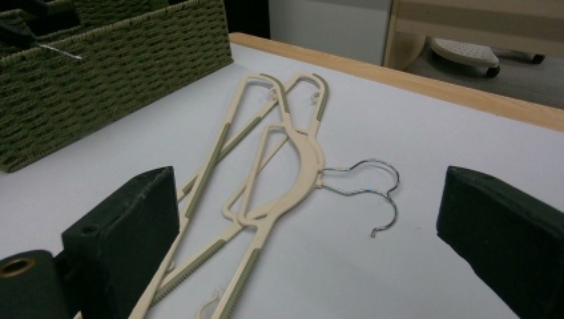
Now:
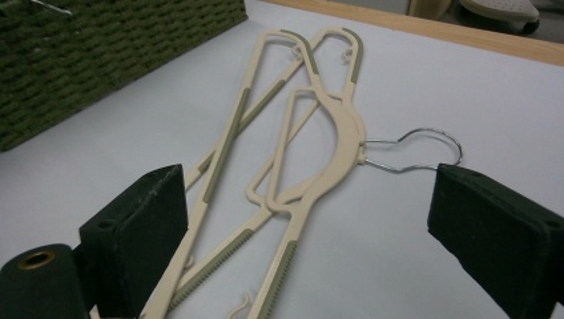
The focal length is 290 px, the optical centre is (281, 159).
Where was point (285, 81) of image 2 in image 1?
[261, 118]
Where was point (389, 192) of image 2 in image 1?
[339, 210]
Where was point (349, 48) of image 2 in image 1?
[317, 91]
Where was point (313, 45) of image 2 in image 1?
[287, 88]
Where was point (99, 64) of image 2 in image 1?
[100, 99]
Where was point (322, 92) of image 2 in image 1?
[291, 128]
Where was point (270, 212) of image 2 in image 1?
[241, 226]
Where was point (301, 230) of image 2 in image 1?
[264, 240]
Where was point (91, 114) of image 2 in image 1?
[89, 142]
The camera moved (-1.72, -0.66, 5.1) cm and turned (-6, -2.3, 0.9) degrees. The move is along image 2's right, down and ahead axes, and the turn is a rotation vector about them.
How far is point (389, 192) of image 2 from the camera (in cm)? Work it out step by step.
In image 1: (339, 210)
Lens distortion: small
Corrected for the turn = (339, 210) rotated by (6, 2.3, -0.9) degrees = (351, 178)
Shift in x = 351 - 389 = -38 px
Pixels from centre = 351 - 281 = 70 px
Depth = (focal length · move right - pixels from centre · move ahead) / shift = (290 · (-1.72) - 70 · 5.1) / (-38) = (-498.8 - 357) / (-38) = -855.8 / (-38) = 22.5 cm
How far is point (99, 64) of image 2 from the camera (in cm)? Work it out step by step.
In image 1: (100, 99)
Lens distortion: small
Corrected for the turn = (100, 99) rotated by (6, 2.3, -0.9) degrees = (110, 71)
Shift in x = 110 - 99 = 11 px
Pixels from centre = 110 - 281 = -171 px
Depth = (focal length · move right - pixels from centre · move ahead) / shift = (290 · (-1.72) - (-171) · 5.1) / 11 = (-498.8 - (-872.1)) / 11 = 373.3 / 11 = 33.9 cm
